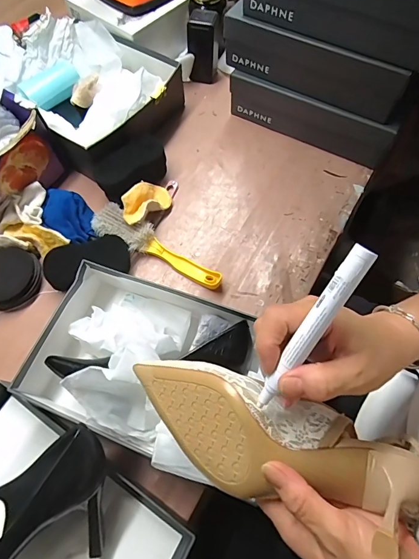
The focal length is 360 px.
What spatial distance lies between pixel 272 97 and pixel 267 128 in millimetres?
72

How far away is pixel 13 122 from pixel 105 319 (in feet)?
1.14

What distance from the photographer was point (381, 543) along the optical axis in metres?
0.23

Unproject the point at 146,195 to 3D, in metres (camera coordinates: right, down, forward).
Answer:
(-0.103, -0.139, 0.574)

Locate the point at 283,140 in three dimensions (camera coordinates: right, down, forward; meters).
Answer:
(0.142, -0.269, 0.671)

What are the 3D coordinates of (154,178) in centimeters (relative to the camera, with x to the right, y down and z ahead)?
(-9.7, -18.1, 62.1)

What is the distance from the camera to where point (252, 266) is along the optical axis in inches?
22.46

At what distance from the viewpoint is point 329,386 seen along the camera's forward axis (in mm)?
254

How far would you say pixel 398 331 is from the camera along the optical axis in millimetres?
305

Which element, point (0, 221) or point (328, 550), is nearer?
point (328, 550)

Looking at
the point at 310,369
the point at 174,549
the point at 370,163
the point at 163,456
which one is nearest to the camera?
the point at 310,369

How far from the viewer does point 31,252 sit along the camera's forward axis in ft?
1.86

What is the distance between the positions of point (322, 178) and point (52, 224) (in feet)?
1.53

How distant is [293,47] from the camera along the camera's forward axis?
0.51m

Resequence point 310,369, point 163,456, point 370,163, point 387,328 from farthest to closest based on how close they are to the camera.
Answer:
point 370,163, point 163,456, point 387,328, point 310,369

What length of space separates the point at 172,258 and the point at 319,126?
1.120 feet

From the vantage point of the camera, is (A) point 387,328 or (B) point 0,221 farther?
(B) point 0,221

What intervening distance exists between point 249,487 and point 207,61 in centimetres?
69.0

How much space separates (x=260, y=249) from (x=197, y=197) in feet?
0.48

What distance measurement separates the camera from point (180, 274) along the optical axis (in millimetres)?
574

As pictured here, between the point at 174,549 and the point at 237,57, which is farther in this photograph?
the point at 237,57

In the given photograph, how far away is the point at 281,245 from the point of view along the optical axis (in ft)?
1.90

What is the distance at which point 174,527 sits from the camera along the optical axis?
46.1 centimetres
